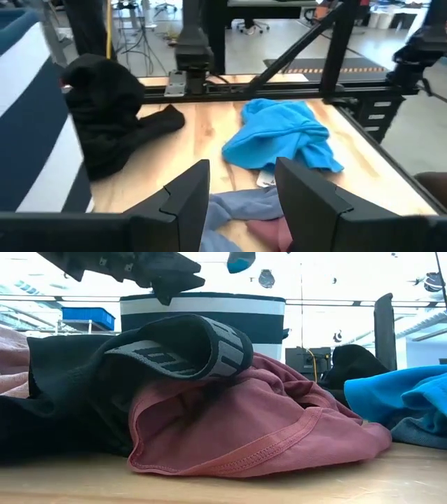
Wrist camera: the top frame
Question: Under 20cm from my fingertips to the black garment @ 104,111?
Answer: No

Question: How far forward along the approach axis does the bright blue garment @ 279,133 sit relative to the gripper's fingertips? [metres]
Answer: Looks like 0.268m.

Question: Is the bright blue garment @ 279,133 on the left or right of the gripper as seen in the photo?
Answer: Right.

